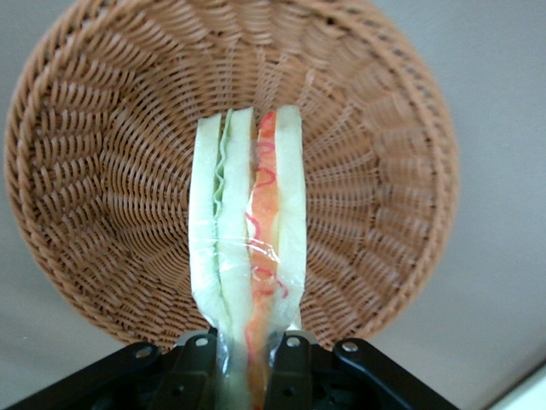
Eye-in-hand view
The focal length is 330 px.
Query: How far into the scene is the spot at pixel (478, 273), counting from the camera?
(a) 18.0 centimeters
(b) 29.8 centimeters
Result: b
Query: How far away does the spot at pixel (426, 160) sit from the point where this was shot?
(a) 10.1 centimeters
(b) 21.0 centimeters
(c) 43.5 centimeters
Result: b
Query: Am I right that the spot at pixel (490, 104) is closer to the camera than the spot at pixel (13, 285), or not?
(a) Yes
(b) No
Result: a
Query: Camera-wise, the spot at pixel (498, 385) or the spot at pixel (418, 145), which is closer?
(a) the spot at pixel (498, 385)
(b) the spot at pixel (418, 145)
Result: b
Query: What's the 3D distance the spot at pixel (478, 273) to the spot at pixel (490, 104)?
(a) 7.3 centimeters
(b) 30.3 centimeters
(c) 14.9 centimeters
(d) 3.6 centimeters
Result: c
